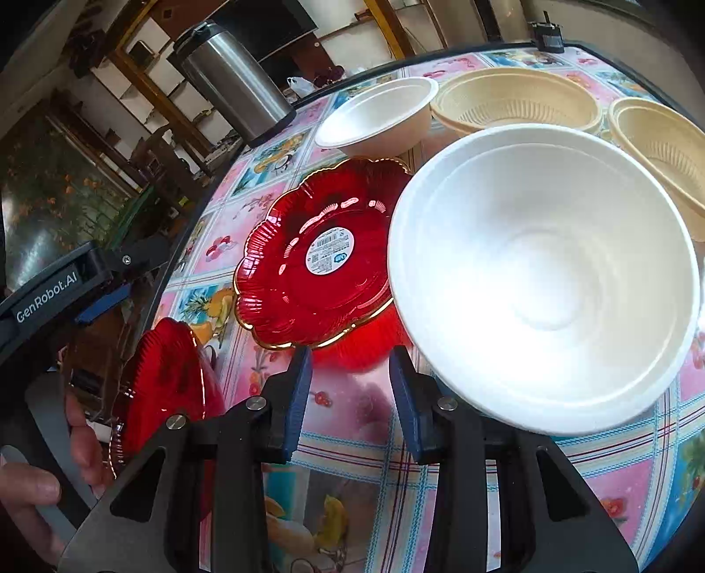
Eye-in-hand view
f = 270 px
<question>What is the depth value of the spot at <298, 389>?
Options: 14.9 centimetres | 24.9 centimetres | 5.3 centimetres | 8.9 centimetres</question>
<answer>8.9 centimetres</answer>
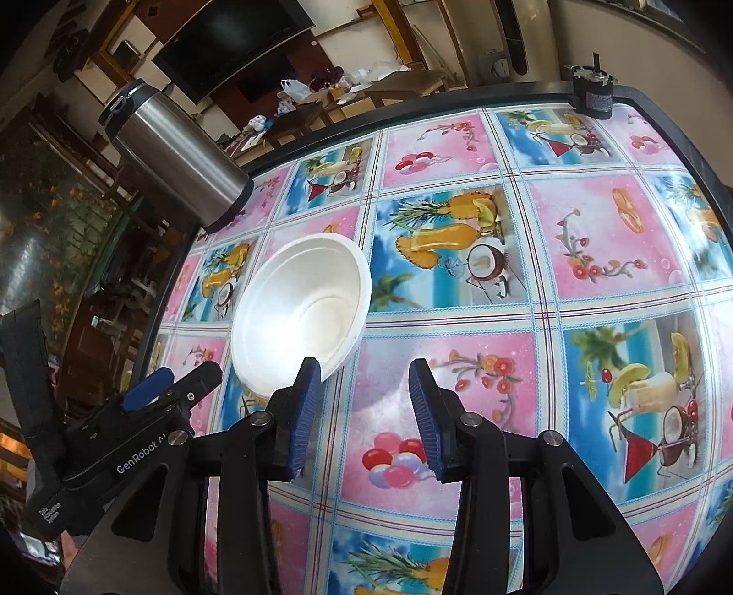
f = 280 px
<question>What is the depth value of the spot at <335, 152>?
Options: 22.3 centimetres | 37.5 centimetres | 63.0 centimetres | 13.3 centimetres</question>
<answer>37.5 centimetres</answer>
